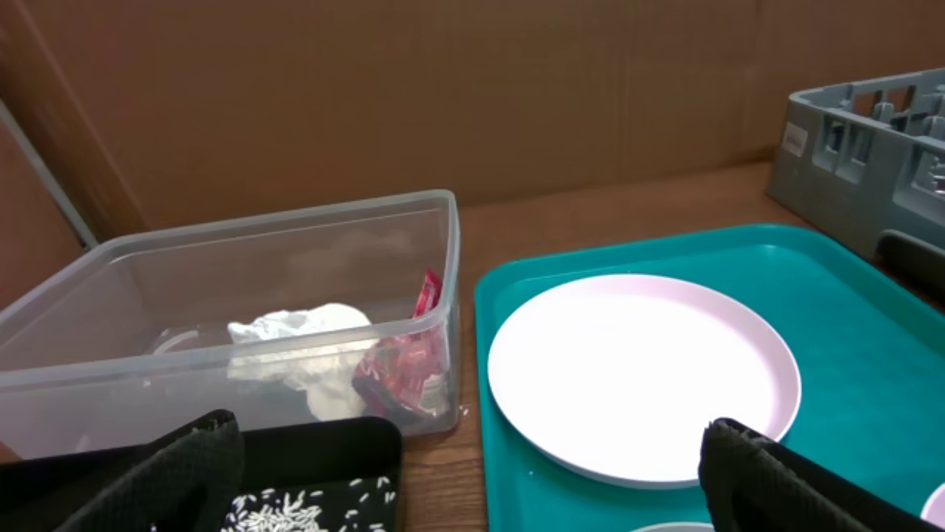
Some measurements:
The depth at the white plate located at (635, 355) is 33.1 cm.
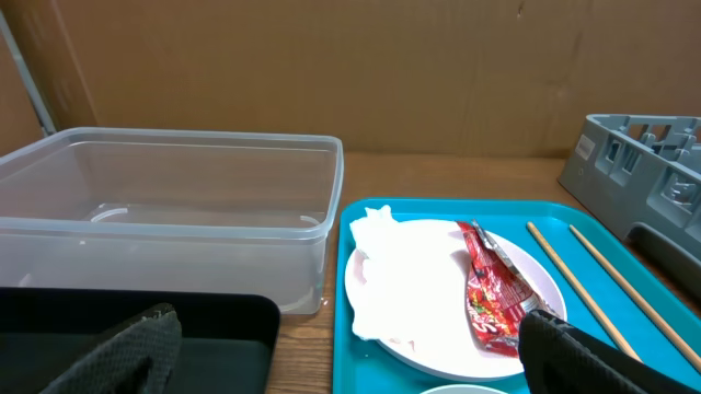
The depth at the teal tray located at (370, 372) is 25.9 cm.
